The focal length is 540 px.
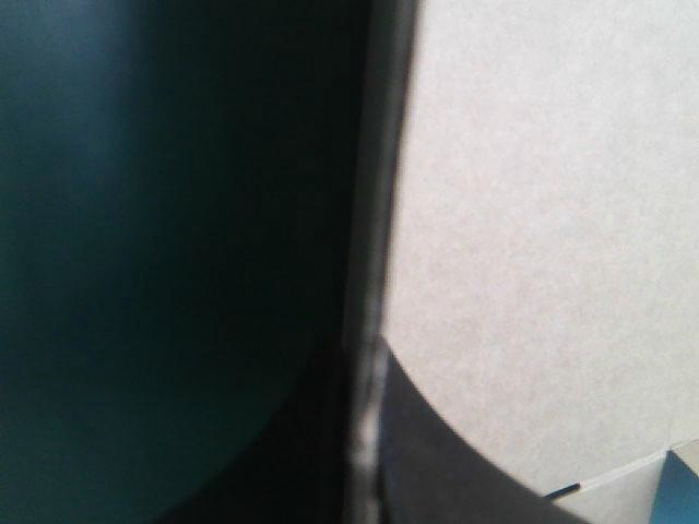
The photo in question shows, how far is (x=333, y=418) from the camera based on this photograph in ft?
0.277

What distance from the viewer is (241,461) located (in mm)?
73

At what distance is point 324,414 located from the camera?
0.085 metres

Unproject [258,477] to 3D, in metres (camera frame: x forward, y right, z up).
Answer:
(0.068, -0.011, -0.030)

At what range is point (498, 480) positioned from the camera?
0.066 m

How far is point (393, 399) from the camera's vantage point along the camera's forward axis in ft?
0.290

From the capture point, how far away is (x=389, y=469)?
0.069 m

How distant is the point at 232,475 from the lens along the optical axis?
0.069 metres

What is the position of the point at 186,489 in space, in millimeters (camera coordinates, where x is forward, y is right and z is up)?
(144, -42, -67)

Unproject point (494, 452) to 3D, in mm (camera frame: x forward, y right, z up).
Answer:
(192, 52, -77)

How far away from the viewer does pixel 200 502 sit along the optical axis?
63mm

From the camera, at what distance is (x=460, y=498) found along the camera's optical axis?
0.062 meters
